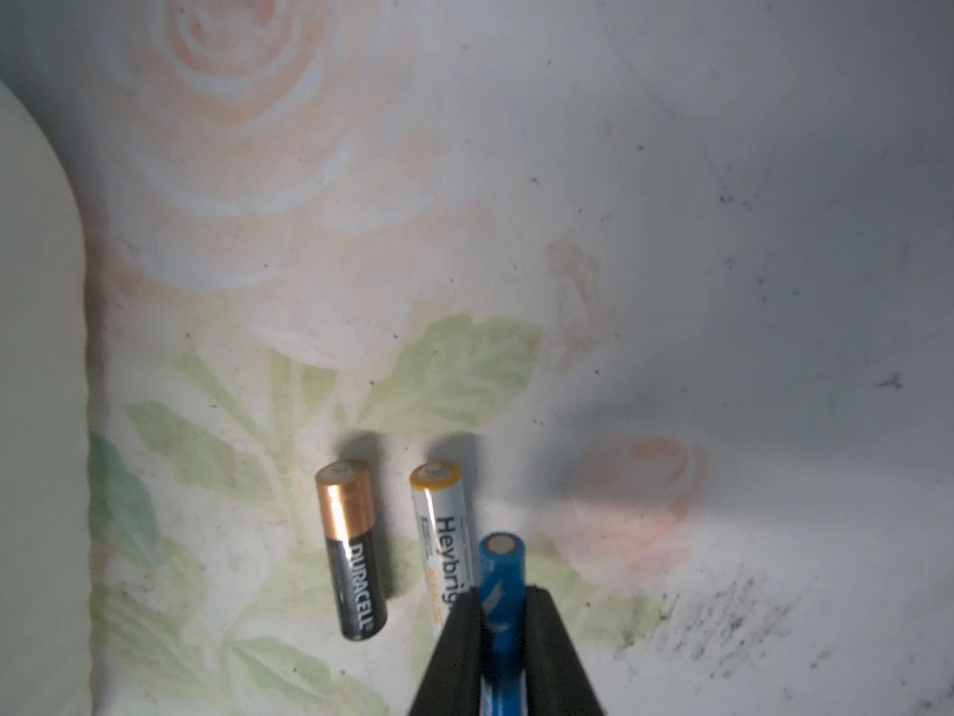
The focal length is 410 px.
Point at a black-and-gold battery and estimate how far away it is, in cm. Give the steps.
Pixel: (344, 478)
Endpoints: (340, 460), (365, 639)
Size in the image = sqrt((365 - 340)^2 + (639 - 460)^2) = 181 px
Physical size ≈ 5.0 cm
Distance from the camera = focal length * physical size / size in the image = 410 * 5.0 / 181 = 11.3 cm
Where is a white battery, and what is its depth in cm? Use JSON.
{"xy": [436, 478], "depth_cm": 10.7}
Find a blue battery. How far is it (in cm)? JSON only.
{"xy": [501, 548], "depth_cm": 8.4}
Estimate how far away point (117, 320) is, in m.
0.111
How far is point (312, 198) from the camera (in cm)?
10.1
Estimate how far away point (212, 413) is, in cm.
11.7
